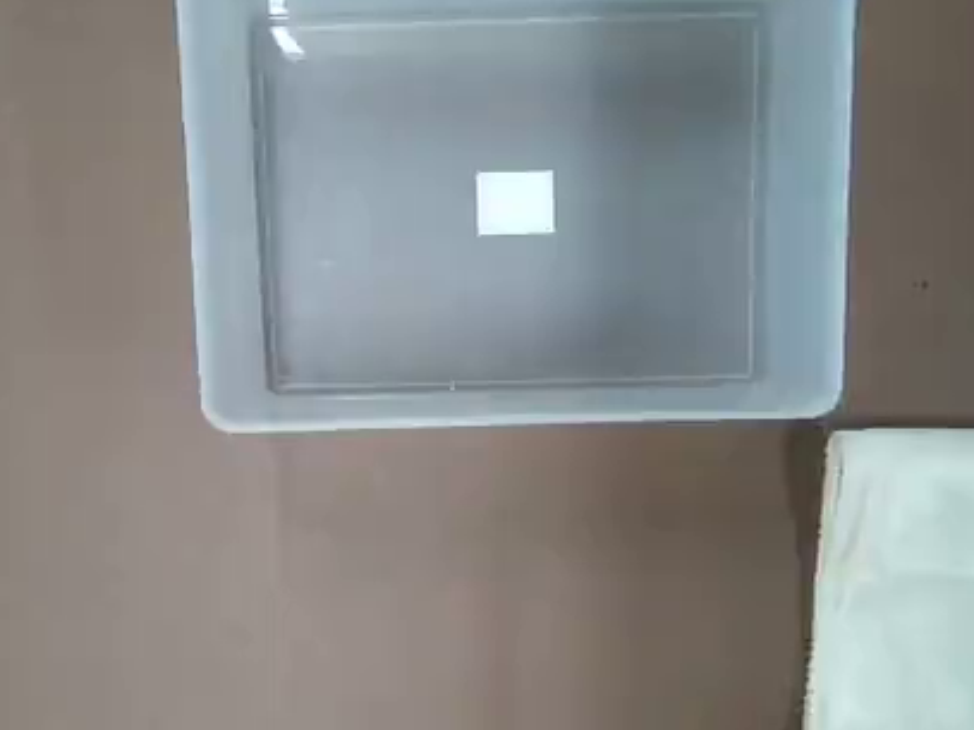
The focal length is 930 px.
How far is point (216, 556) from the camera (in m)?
0.584
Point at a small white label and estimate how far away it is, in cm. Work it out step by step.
Location: (515, 202)
Edges: (476, 205), (552, 202)
Span in the image = sqrt((552 - 476)^2 + (205 - 202)^2) = 76 px
True span: about 4.6 cm
Depth = focal length * true span / span in the image = 930 * 4.6 / 76 = 56.3 cm
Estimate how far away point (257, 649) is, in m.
0.592
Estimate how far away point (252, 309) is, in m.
0.542
